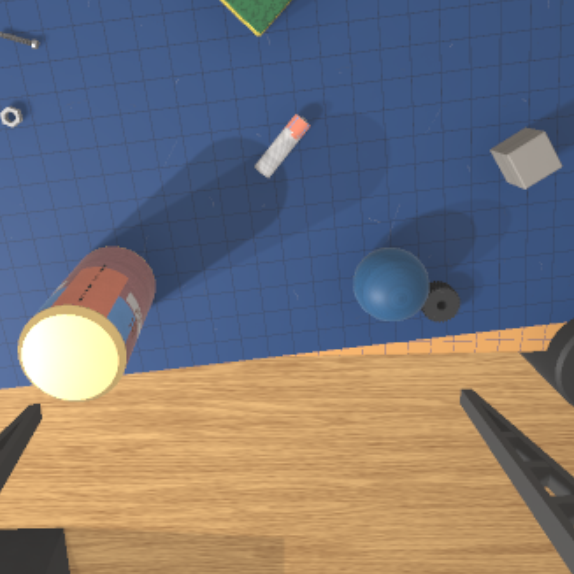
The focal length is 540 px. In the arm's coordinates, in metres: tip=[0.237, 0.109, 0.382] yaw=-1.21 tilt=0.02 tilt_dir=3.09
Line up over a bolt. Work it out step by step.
Bolt: pixel (18, 39)
Spot straight below the gripper: (246, 181)
Error right in the picture ≈ -0.160 m
Error up in the picture ≈ 0.108 m
Picture right, in the arm's axes = (cos(yaw), sin(yaw)) = (cos(-1.21), sin(-1.21)) = (0.353, -0.936)
Picture up, in the arm's axes = (-sin(yaw), cos(yaw)) = (0.936, 0.353)
Move = error right × picture right + error up × picture up = -0.160 × (0.353, -0.936) + 0.108 × (0.936, 0.353) = (0.045, 0.188) m
New position = tip + move = (0.237, 0.109) + (0.045, 0.188) = (0.282, 0.297) m
Distance to move = √(0.045² + 0.188²) = 0.193 m
Already lined up (within 0.02 m)? 0.193 ≥ 0.02, so no
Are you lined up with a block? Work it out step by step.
Block: pixel (525, 157)
Spot straight below the gripper: (246, 181)
Error right in the picture ≈ 0.200 m
Error up in the picture ≈ 0.018 m
Picture right, in the arm's axes = (cos(yaw), sin(yaw)) = (cos(-1.21), sin(-1.21)) = (0.353, -0.936)
Picture up, in the arm's axes = (-sin(yaw), cos(yaw)) = (0.936, 0.353)
Move = error right × picture right + error up × picture up = 0.200 × (0.353, -0.936) + 0.018 × (0.936, 0.353) = (0.087, -0.181) m
New position = tip + move = (0.237, 0.109) + (0.087, -0.181) = (0.324, -0.072) m
Distance to move = √(0.087² + (-0.181)²) = 0.201 m
Lined up (within 0.02 m)? 0.201 ≥ 0.02, so no
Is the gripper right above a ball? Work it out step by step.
Ball: pixel (390, 285)
Spot straight below the gripper: (246, 181)
Error right in the picture ≈ 0.101 m
Error up in the picture ≈ -0.068 m
Picture right, in the arm's axes = (cos(yaw), sin(yaw)) = (cos(-1.21), sin(-1.21)) = (0.353, -0.936)
Picture up, in the arm's axes = (-sin(yaw), cos(yaw)) = (0.936, 0.353)
Move = error right × picture right + error up × picture up = 0.101 × (0.353, -0.936) + (-0.068) × (0.936, 0.353) = (-0.028, -0.119) m
New position = tip + move = (0.237, 0.109) + (-0.028, -0.119) = (0.209, -0.010) m
Distance to move = √((-0.028)² + (-0.119)²) = 0.122 m
Lined up (within 0.02 m)? 0.122 ≥ 0.02, so no
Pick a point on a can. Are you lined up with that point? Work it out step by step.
Can: pixel (88, 327)
Spot straight below the gripper: (246, 181)
Error right in the picture ≈ -0.096 m
Error up in the picture ≈ -0.061 m
Picture right, in the arm's axes = (cos(yaw), sin(yaw)) = (cos(-1.21), sin(-1.21)) = (0.353, -0.936)
Picture up, in the arm's axes = (-sin(yaw), cos(yaw)) = (0.936, 0.353)
Move = error right × picture right + error up × picture up = -0.096 × (0.353, -0.936) + (-0.061) × (0.936, 0.353) = (-0.091, 0.068) m
New position = tip + move = (0.237, 0.109) + (-0.091, 0.068) = (0.146, 0.177) m
Distance to move = √((-0.091)² + 0.068²) = 0.114 m
Lined up (within 0.02 m)? 0.114 ≥ 0.02, so no
